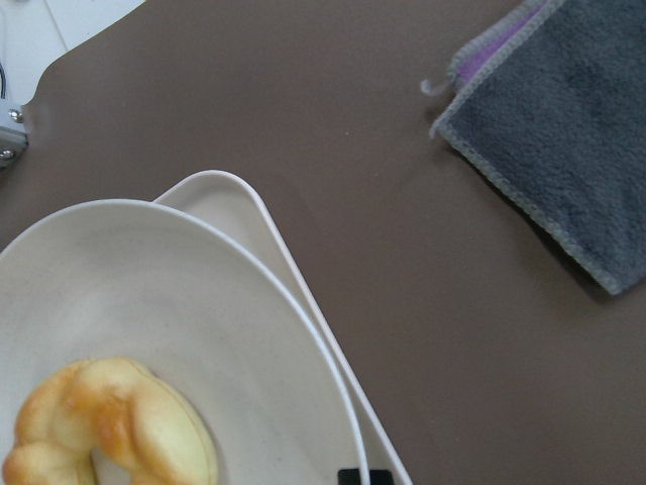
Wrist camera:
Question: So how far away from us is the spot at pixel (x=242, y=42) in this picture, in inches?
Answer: 10.5 inches

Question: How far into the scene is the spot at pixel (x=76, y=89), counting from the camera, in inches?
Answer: 12.1 inches

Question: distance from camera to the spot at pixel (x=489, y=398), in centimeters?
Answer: 21.4 centimeters

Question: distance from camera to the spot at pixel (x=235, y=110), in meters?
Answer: 0.267 meters

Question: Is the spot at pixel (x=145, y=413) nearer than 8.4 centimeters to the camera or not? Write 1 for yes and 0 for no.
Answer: 0

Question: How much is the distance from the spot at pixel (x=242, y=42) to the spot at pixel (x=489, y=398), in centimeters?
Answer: 22.9 centimeters

